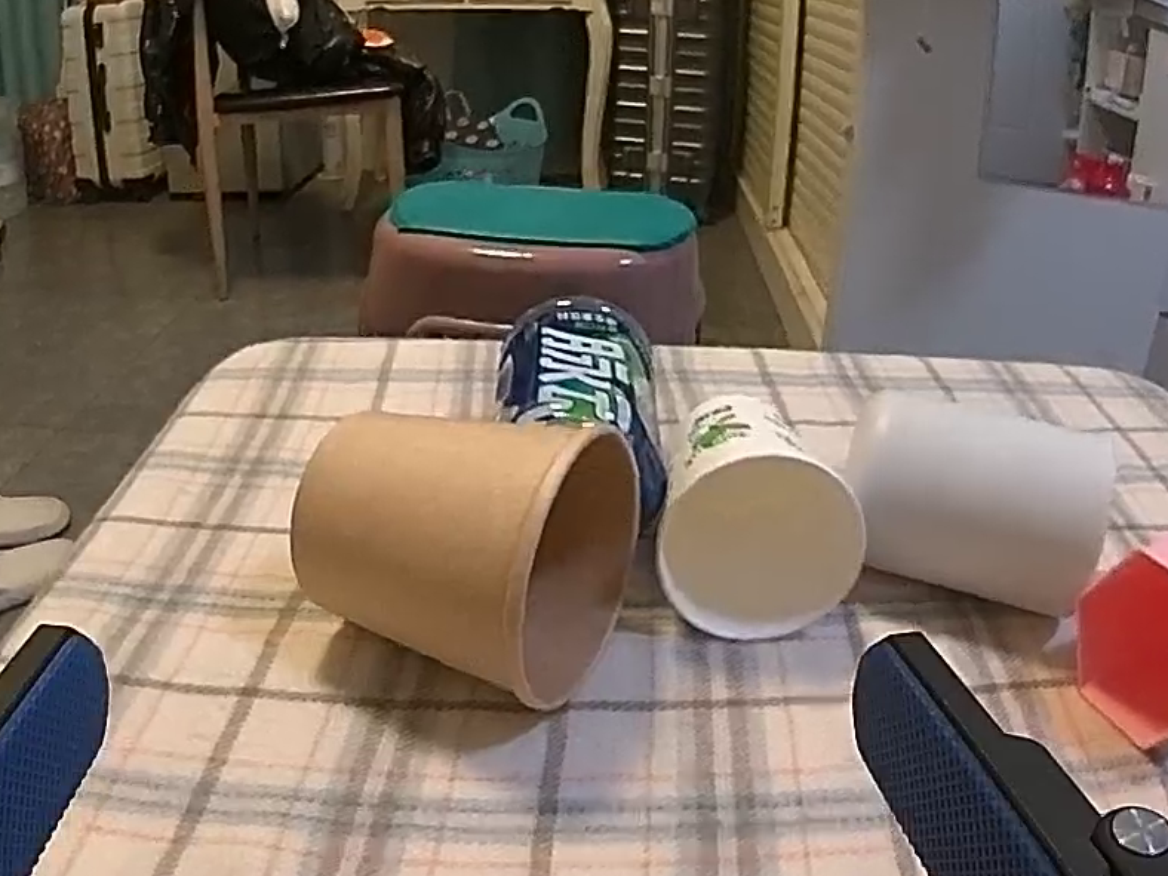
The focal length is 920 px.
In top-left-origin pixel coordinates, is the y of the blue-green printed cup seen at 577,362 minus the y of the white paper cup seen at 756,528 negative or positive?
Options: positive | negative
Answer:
negative
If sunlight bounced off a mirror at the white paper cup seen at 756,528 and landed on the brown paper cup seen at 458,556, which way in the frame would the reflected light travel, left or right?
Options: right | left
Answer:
left
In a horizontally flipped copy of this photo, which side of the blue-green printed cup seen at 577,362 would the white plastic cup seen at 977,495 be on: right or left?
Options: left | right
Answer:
left
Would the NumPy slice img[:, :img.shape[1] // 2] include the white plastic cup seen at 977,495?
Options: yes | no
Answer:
no
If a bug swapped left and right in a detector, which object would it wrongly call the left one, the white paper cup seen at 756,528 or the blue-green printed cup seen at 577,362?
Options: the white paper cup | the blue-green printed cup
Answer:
the white paper cup
